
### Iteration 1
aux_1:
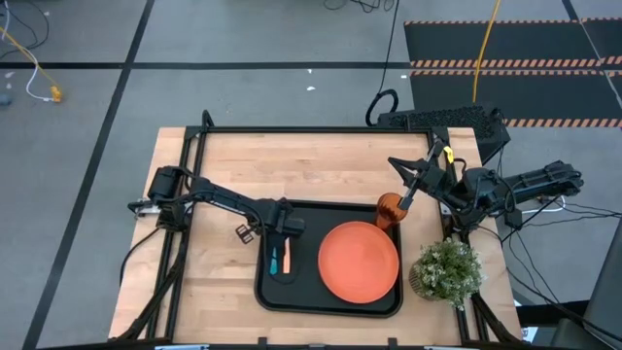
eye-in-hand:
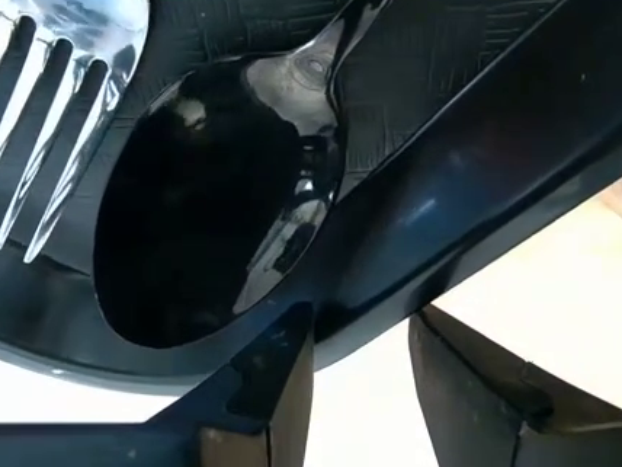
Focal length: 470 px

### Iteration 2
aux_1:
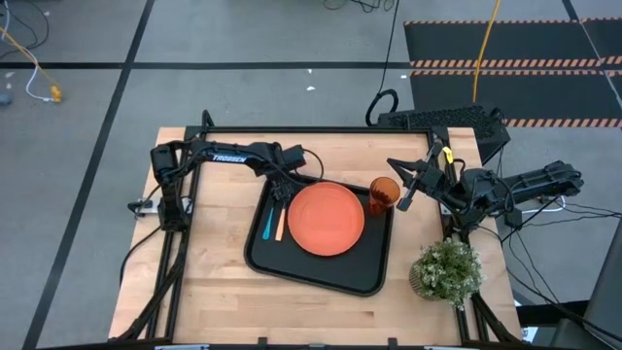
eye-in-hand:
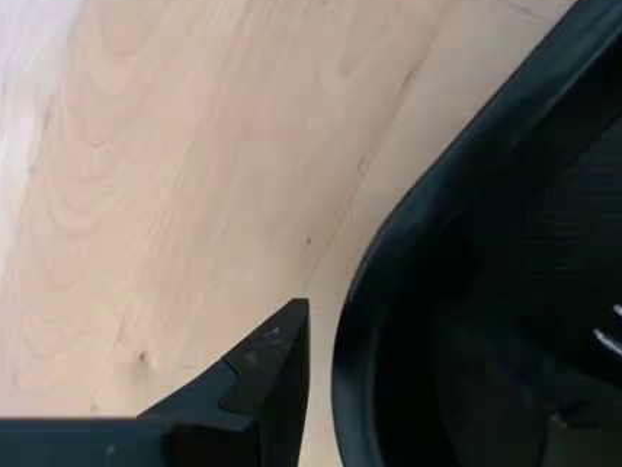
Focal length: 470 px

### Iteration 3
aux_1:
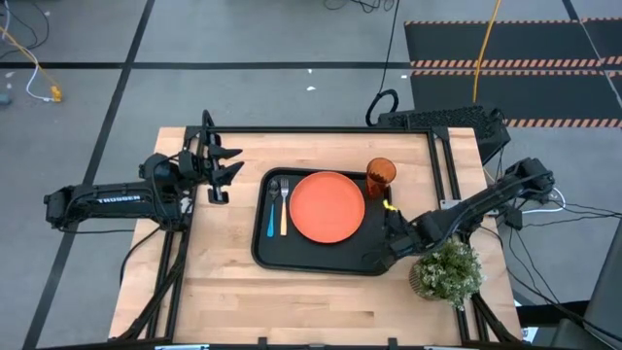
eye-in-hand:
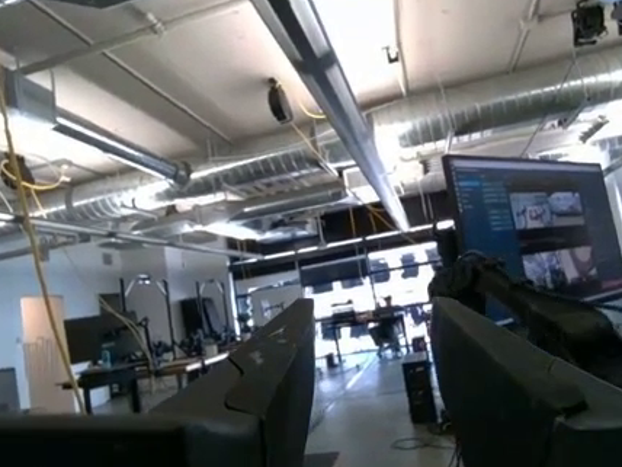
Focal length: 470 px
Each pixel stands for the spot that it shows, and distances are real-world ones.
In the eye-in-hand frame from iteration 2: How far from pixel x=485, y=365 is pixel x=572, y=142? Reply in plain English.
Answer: Taking depth into account, pixel x=572, y=142 and pixel x=485, y=365 are 2.0 inches apart.
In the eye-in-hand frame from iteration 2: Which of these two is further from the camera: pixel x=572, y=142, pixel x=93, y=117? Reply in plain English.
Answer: Measured from the camera, the farther of pixel x=572, y=142 and pixel x=93, y=117 is pixel x=93, y=117.
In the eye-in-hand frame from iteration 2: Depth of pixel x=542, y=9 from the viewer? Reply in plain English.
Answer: Measured from the camera, pixel x=542, y=9 is 3.7 inches away.
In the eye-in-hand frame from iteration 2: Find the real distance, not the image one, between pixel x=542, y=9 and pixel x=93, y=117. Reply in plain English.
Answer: The straight-line distance between pixel x=542, y=9 and pixel x=93, y=117 is 4.5 inches.
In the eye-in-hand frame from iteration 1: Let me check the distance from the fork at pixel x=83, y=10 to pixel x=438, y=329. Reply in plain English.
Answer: The distance of the fork at pixel x=83, y=10 from pixel x=438, y=329 is about 3.5 inches.
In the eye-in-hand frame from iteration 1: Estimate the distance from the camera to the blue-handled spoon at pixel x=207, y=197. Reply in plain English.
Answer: Looking through the camera, the blue-handled spoon at pixel x=207, y=197 is about 4.3 inches away.
